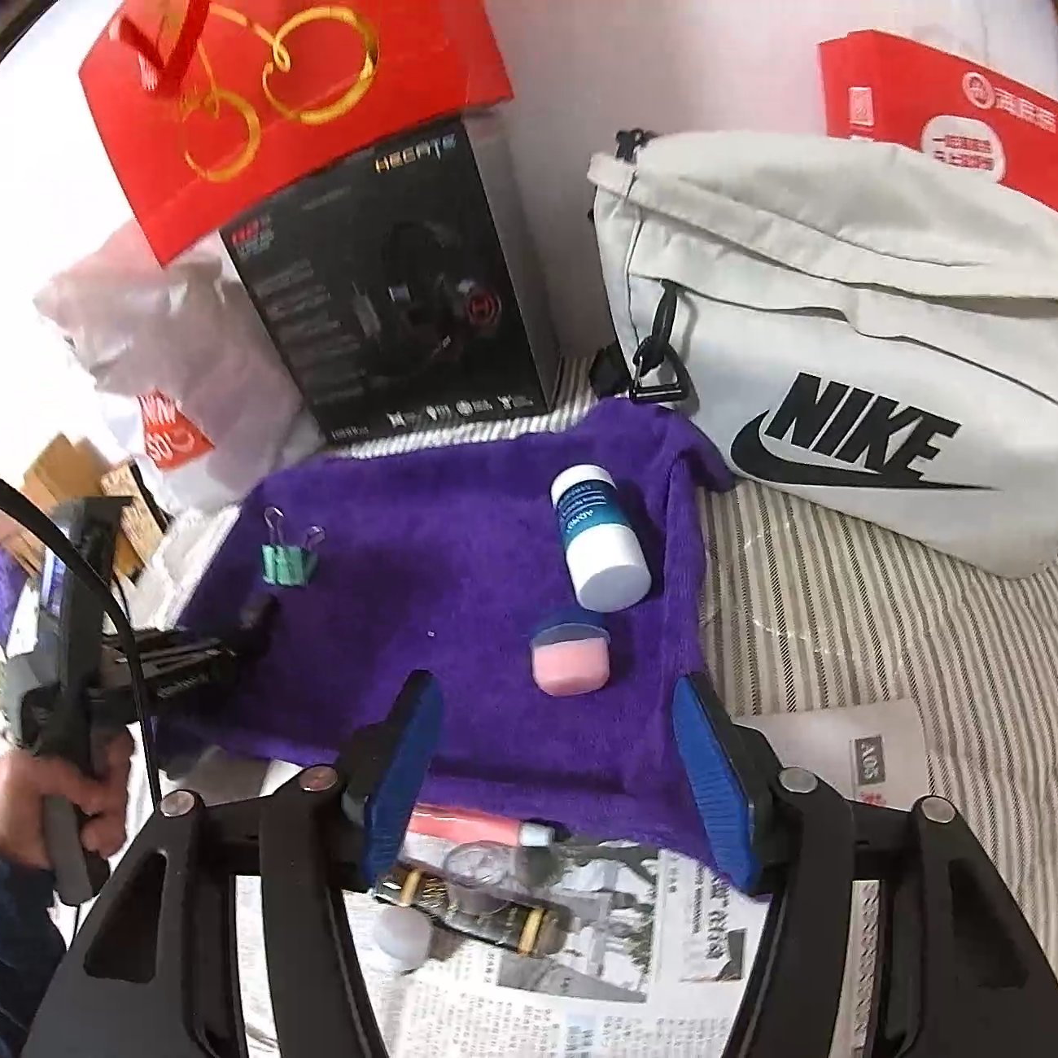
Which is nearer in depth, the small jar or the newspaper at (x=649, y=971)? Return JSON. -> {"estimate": "newspaper"}
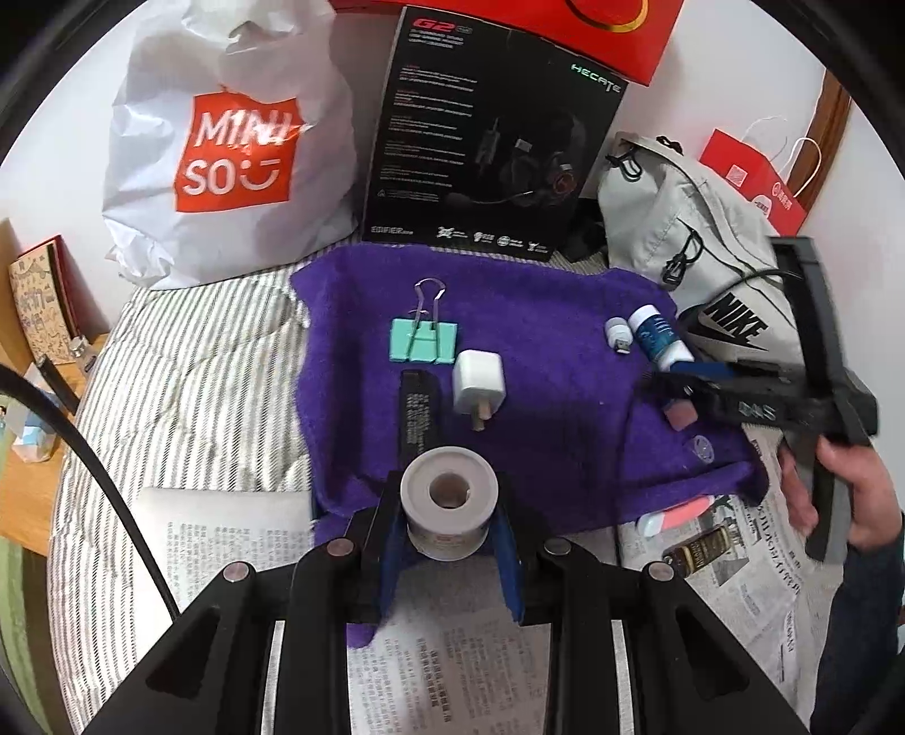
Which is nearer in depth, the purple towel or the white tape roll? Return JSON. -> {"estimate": "white tape roll"}
